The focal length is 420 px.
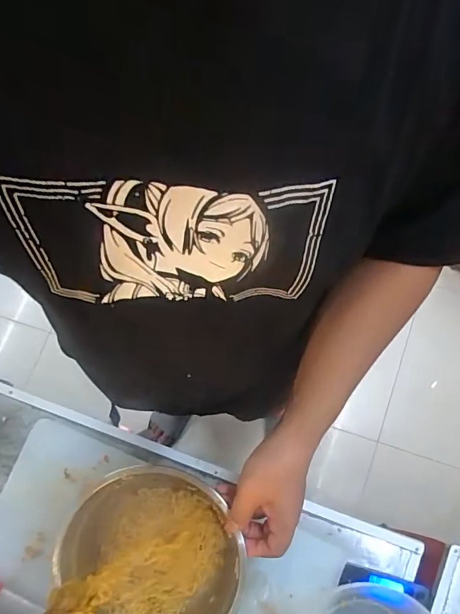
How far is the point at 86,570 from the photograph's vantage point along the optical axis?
0.46 metres

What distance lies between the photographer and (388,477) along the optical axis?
1271 mm

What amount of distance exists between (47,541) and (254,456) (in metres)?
0.32

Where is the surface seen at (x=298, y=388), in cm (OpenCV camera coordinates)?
(6.9, 8.6, 40.8)

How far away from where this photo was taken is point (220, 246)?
259mm

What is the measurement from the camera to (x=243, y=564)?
1.328ft

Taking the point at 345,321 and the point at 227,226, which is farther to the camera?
the point at 345,321

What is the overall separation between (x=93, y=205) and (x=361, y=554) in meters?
0.49

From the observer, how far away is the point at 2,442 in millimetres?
564

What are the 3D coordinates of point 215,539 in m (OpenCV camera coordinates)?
(-0.018, 0.281, 0.456)

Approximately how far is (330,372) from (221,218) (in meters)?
0.22

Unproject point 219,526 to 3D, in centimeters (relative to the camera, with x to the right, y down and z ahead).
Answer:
(-1.3, 27.0, 46.8)

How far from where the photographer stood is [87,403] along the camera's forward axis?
1.55m

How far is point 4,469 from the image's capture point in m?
0.54

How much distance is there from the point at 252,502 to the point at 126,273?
0.25 m

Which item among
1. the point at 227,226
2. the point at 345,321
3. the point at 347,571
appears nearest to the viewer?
the point at 227,226

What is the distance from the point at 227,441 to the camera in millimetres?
1331

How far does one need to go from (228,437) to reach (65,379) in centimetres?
66.0

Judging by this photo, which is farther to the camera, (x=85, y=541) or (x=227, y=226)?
(x=85, y=541)

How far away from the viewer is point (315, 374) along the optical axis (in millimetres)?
404

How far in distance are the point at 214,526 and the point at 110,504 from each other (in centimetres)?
12.8

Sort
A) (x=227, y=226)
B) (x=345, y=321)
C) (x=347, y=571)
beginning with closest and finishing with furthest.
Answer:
1. (x=227, y=226)
2. (x=345, y=321)
3. (x=347, y=571)

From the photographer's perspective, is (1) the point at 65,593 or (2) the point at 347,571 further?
(2) the point at 347,571
